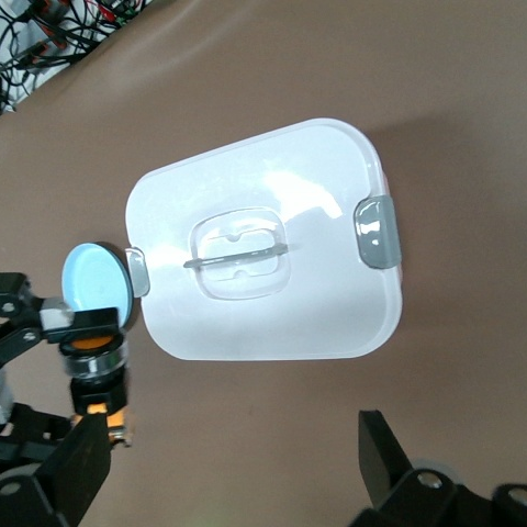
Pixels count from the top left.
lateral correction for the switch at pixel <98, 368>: Left.
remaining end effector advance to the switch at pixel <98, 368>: 16.9 cm.
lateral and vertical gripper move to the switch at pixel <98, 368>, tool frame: Left by 11.7 cm / down by 4.2 cm.
